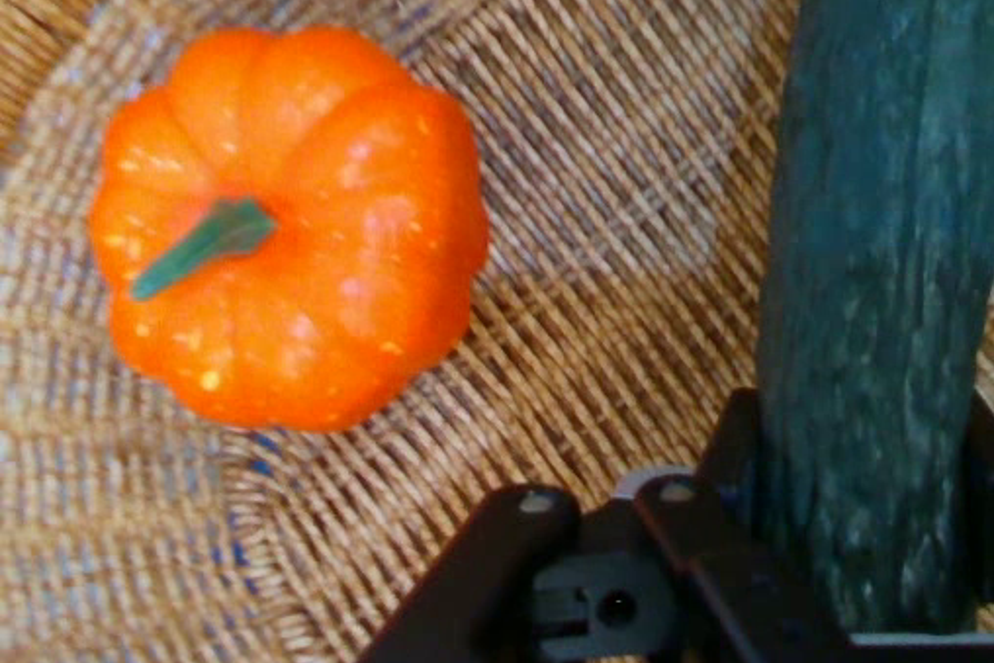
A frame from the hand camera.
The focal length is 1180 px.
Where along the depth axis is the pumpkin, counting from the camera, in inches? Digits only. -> 8.7
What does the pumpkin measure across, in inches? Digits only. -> 2.9
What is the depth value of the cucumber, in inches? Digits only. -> 5.9
